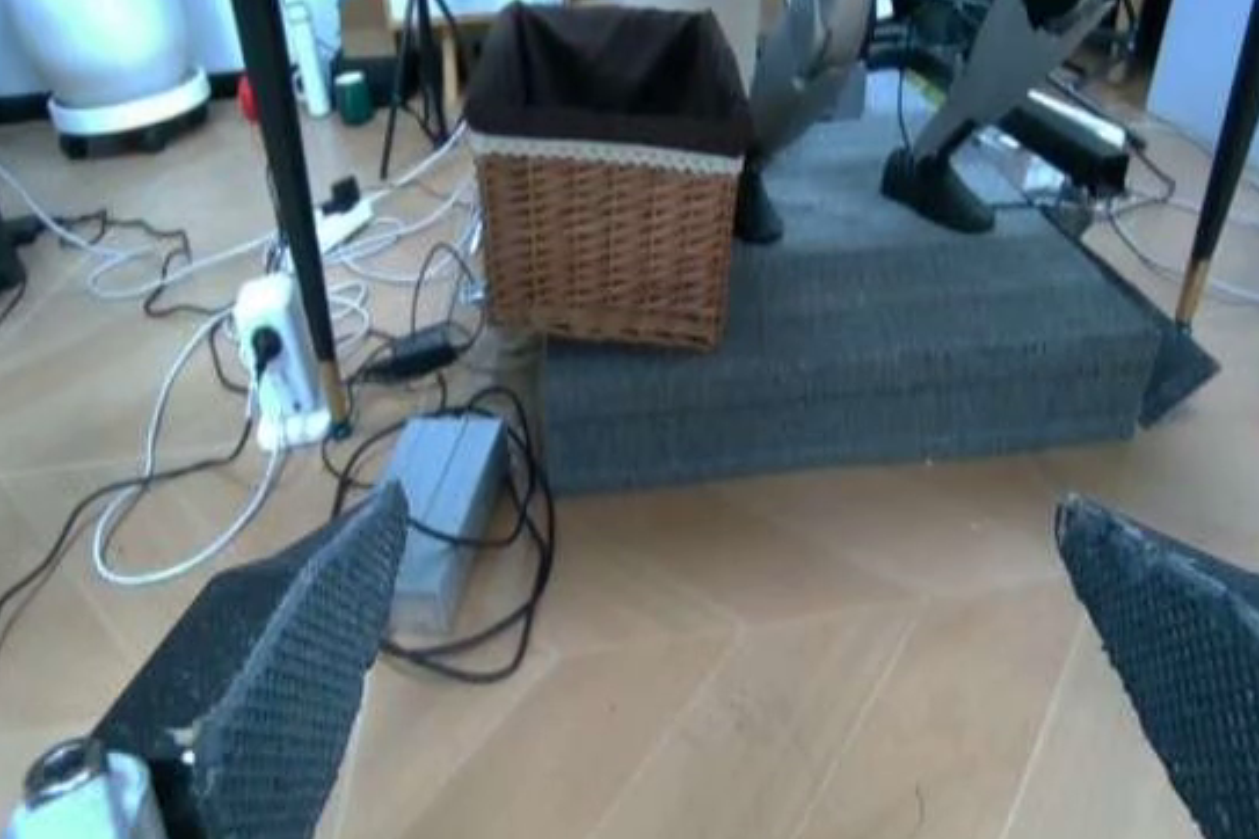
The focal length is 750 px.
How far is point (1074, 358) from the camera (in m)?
0.935
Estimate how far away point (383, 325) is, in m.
1.305
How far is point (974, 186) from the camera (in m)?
1.253
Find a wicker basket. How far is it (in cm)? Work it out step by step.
Position in the image: (606, 232)
Edge pixels: (487, 232), (729, 252)
Size in pixels = sqrt((729 - 487)^2 + (252 - 232)^2) = 243 px
True size ≈ 28.8 cm
Depth = focal length * true size / size in pixels = 750 * 28.8 / 243 = 88.9 cm
